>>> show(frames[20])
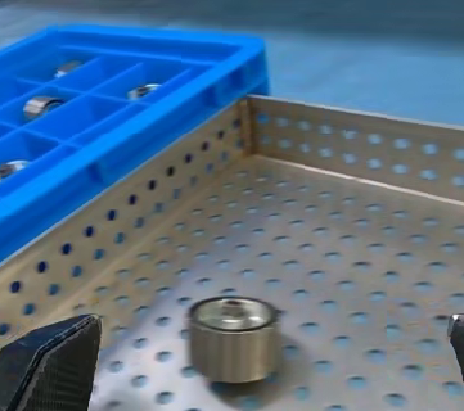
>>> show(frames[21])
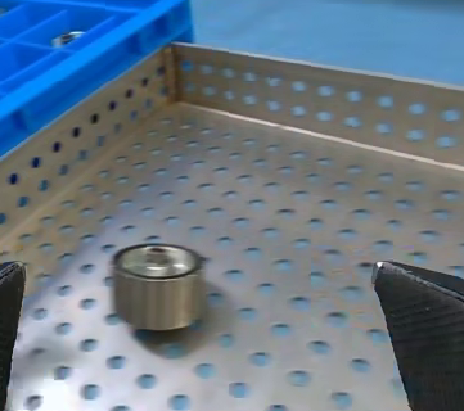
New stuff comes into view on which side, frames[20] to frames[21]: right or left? Right.
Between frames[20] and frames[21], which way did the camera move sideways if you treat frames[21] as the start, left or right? Left.
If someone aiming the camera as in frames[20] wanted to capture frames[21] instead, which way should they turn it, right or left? Right.
